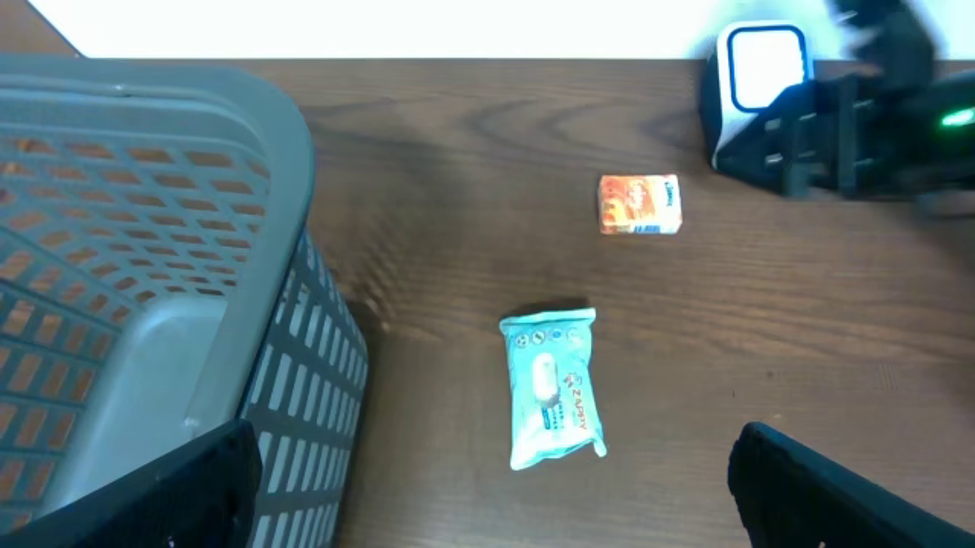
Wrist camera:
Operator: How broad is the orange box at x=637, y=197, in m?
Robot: Approx. 0.076 m.
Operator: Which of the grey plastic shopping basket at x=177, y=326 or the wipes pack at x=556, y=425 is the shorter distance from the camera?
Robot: The wipes pack.
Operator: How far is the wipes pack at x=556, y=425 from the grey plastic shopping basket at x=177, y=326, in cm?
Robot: Approx. 35.9 cm.
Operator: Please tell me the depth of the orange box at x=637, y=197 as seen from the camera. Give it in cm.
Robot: Approx. 47.6 cm.
